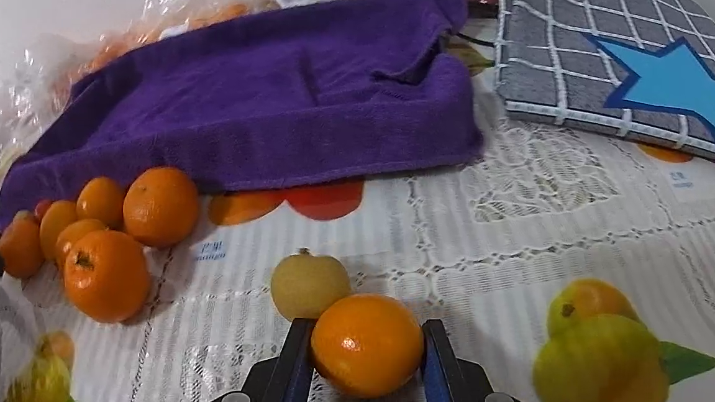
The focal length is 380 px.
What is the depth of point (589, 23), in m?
0.239
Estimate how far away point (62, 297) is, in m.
0.162
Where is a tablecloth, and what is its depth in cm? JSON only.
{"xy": [484, 245], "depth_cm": 15.1}
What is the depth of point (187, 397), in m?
0.123
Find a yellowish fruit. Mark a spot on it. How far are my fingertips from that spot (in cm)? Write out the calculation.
Where the fingertips would meet: at (369, 338), depth: about 12.9 cm
Yellowish fruit: at (309, 283), depth: about 12.2 cm
Ahead = object depth - fingertip depth = 12.2 - 12.9 = -0.7 cm
Right of the fingertips: about -2.0 cm
Down from the fingertips: about -2.0 cm
Distance = sqrt(ahead^2 + right^2 + down^2) = sqrt((-0.7)^2 + (-2.0)^2 + (-2.0)^2) = 2.9 cm
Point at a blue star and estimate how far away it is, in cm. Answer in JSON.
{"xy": [626, 51], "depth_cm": 21.4}
